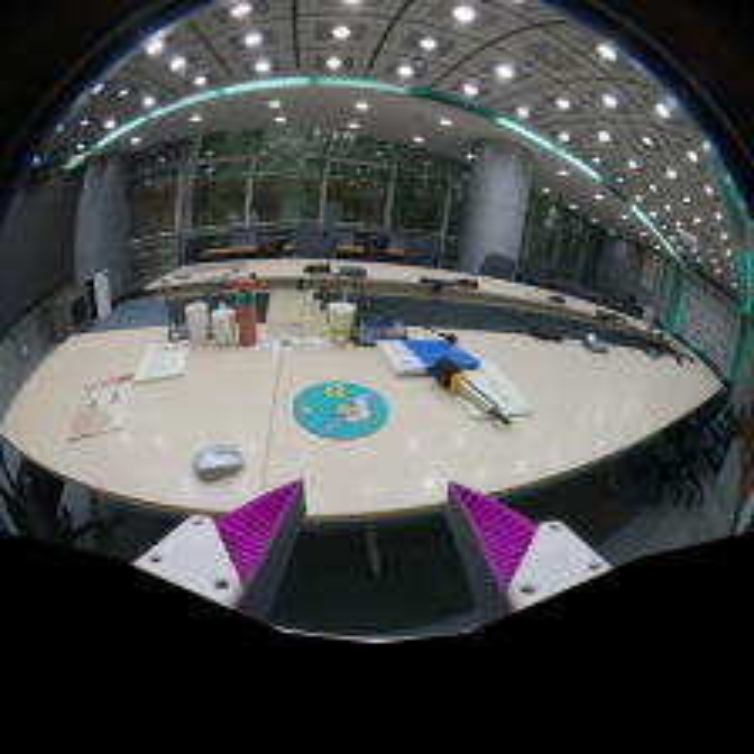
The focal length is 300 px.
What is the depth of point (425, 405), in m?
0.738
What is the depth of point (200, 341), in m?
0.876
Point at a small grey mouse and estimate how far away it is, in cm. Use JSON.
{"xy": [220, 462], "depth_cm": 45.1}
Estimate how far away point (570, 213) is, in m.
5.877
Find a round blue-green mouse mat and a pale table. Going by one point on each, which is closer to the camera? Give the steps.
Round blue-green mouse mat: at (341, 412), depth ≈ 66.9 cm
Pale table: at (405, 456), depth ≈ 57.2 cm
Comparison: 57.2 < 66.9
Answer: pale table
